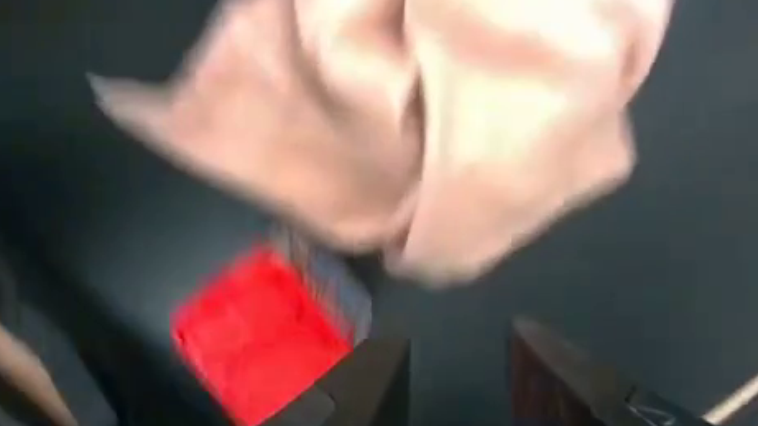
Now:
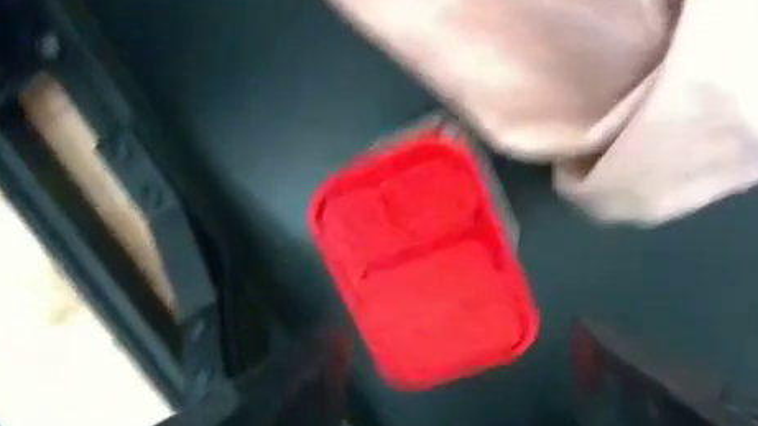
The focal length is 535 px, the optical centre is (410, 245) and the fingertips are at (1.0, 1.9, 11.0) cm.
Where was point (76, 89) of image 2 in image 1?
out of view
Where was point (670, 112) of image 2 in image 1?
[443, 198]
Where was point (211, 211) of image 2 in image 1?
[107, 348]
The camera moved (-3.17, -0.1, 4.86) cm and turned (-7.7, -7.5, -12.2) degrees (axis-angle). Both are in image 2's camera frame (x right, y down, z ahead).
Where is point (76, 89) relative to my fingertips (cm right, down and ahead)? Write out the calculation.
In image 1: out of view, so can't triangulate
Estimated depth: about 20.6 cm
Right of the camera: about -13.0 cm
Down from the camera: about -6.1 cm
Offset = (right, down, depth) - fingertips = (-13.0, -6.1, 20.6) - (1.0, 1.9, 11.0) = (-14.0, -8.0, 9.6) cm
If I closed now, would that point be between the fingertips? no
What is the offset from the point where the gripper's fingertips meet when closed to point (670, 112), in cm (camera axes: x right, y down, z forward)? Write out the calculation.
In image 1: (443, 198)
Lens distortion: small
Corrected for the turn = (443, 198) rotated by (7.7, 7.5, 12.2) degrees = (533, 139)
Disparity in x = 533 - 670 = -137 px
Pixels from centre = 533 - 410 = 123 px
Depth = (focal length * move right - pixels from centre * move ahead) / disparity = (535 * (-3.17) - 123 * 4.86) / (-137) = (-1695.95 - 597.78) / (-137) = -2293.73 / (-137) = 16.7 cm
Right of the camera = (x - centre x) * depth / focal length = (670 - 410) * 16.7 / 535 = 8.1 cm
Down from the camera = (y - centre y) * depth / focal length = (112 - 245) * 16.7 / 535 = -4.2 cm
Offset = (right, down, depth) - fingertips = (8.1, -4.2, 16.7) - (1.0, 1.9, 11.0) = (7.1, -6.1, 5.7) cm
If I closed now, would that point be between the fingertips? no
